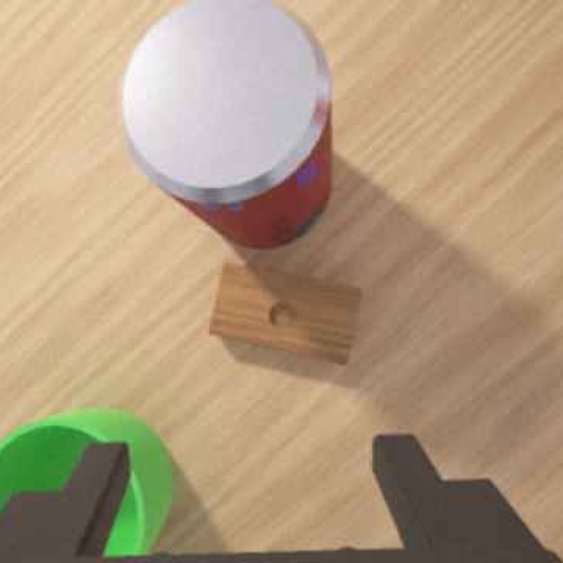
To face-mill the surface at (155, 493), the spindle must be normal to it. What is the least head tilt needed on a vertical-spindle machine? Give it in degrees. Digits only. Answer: 87
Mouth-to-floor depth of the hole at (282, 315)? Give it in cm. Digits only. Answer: 0.4
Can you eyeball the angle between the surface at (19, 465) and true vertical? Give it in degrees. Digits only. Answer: 4
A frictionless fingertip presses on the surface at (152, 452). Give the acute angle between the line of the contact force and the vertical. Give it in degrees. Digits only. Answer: 84
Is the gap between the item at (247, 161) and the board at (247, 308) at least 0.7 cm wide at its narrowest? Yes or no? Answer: yes
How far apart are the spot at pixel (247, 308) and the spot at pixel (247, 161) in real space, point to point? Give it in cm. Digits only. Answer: 10.5
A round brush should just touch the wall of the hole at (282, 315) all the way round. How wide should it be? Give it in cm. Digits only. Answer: 1.4
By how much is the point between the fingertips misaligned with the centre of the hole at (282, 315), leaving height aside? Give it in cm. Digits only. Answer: 4.7
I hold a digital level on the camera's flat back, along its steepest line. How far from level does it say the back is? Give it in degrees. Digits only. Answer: 8
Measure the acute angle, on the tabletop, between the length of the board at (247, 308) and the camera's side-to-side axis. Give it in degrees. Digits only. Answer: 12
